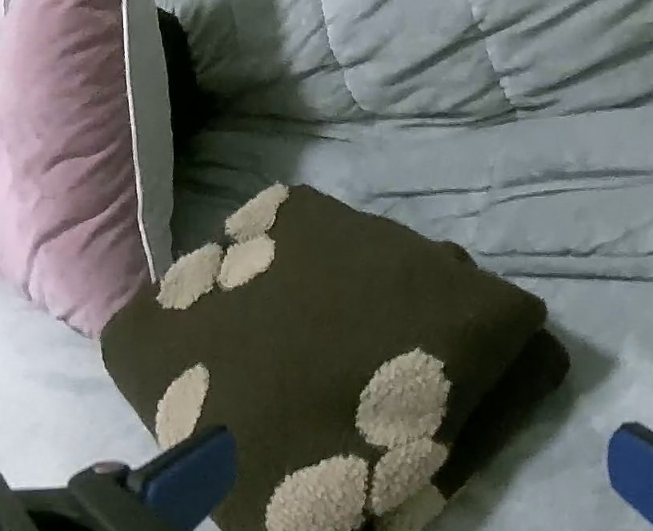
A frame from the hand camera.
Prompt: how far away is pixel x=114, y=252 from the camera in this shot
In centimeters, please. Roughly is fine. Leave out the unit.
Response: 45

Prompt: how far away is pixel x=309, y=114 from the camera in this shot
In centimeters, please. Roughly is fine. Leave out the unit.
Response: 51

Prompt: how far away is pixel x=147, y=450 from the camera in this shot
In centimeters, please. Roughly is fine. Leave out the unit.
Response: 38

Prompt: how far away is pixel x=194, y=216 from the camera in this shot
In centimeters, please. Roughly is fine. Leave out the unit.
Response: 58

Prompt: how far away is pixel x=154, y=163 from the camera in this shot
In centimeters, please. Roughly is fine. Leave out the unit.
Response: 46

